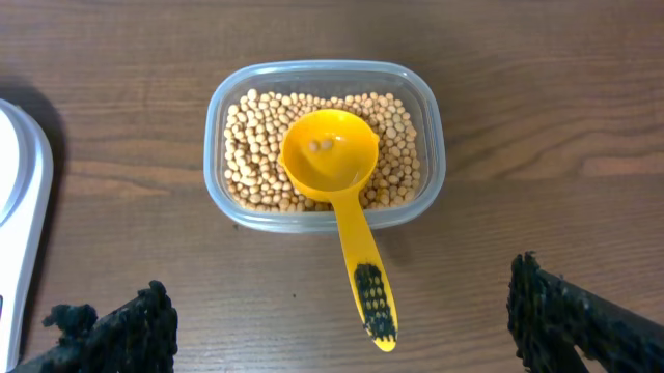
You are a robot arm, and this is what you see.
1. What's the camera's distance to the spot at pixel (112, 62)? Answer in a sentence.
The z-distance from the camera to the spot at pixel (112, 62) is 32.1 centimeters.
2. I'd like the distance from the camera to the spot at pixel (554, 218). Answer in a sentence.
Looking through the camera, the spot at pixel (554, 218) is about 30.1 centimeters away.
3. Give me the range from the camera to the spot at pixel (463, 192). Answer in a sentence.
The estimated depth of the spot at pixel (463, 192) from the camera is 30.2 centimeters.
4. Where along the depth axis is the spot at pixel (391, 155), counting from the camera? Answer in a sentence.
The camera depth at the spot at pixel (391, 155) is 25.0 centimeters.
5. For the log: distance between the spot at pixel (554, 218) and the spot at pixel (572, 104)? Answer in a sentence.
The estimated distance from the spot at pixel (572, 104) to the spot at pixel (554, 218) is 12.3 centimeters.
6. Please report the distance between the lens and the spot at pixel (122, 32). Answer in a sentence.
The z-distance from the camera to the spot at pixel (122, 32) is 33.0 centimeters.
7. What is the depth value of the spot at pixel (108, 166)? Answer in a sentence.
The distance between the lens and the spot at pixel (108, 166) is 29.4 centimeters.
8. 20 centimeters — is the spot at pixel (572, 104) closer than that to the camera?
No
